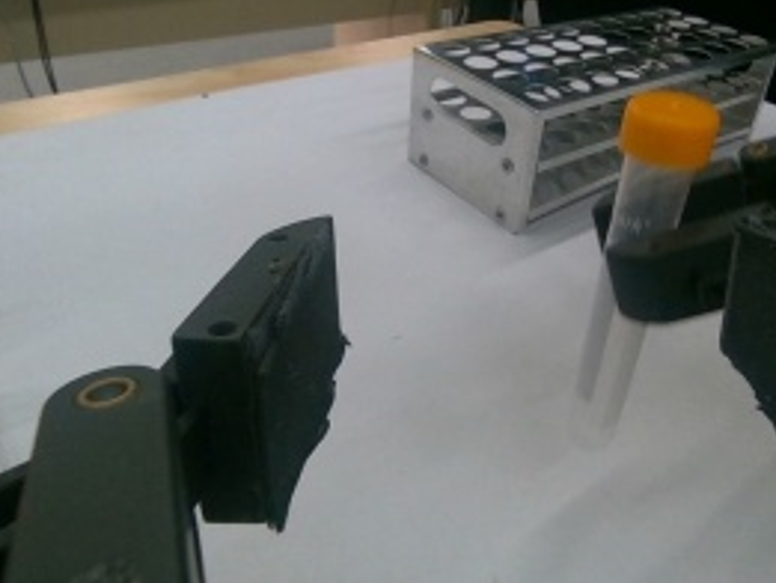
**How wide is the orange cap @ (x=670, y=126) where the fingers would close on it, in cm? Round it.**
Probably around 2 centimetres.

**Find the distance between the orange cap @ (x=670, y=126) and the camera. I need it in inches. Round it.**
The depth is 5 inches.

